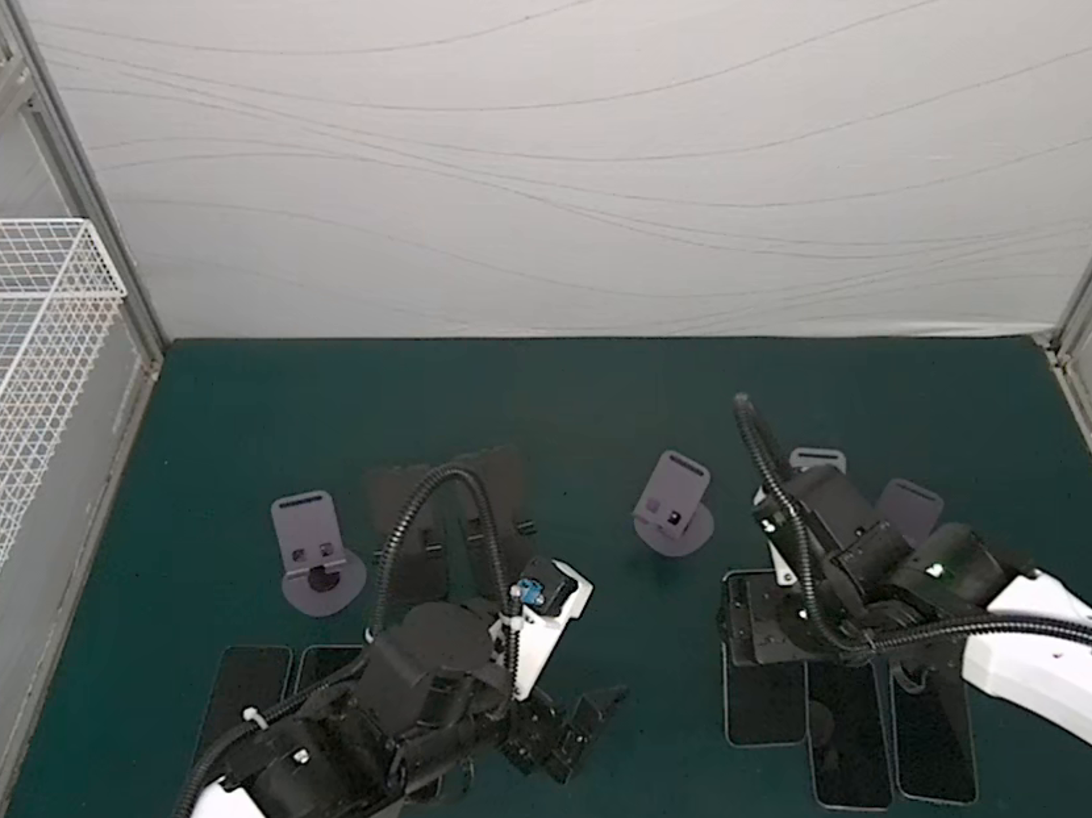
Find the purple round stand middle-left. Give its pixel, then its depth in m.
(319, 568), 0.969 m
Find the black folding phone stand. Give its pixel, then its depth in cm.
(403, 501), 95.7 cm
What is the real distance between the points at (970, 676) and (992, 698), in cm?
1.7
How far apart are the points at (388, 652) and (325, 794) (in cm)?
8.5
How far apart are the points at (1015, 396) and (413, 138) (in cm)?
79.1
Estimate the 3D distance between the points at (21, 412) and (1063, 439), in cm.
109.5
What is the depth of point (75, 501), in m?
1.106
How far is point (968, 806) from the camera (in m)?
0.867
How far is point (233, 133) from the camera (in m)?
1.031
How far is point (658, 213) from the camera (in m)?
1.132
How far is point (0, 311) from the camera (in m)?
0.819
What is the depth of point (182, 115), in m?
1.011
